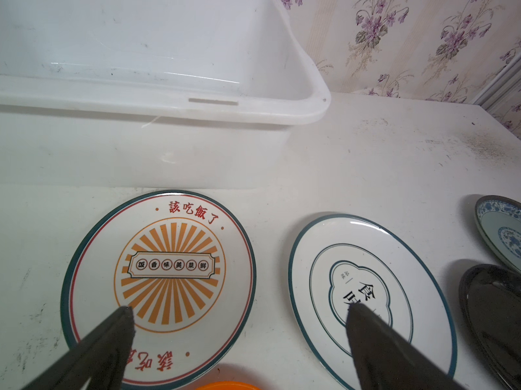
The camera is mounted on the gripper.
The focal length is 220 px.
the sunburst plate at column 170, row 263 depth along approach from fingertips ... 4.5 inches
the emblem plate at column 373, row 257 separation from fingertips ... 9.7 inches
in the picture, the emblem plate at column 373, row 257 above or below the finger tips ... above
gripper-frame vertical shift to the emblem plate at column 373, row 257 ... 4.0 inches down
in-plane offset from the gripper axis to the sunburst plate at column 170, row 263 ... 2.9 inches to the left, 3.1 inches down
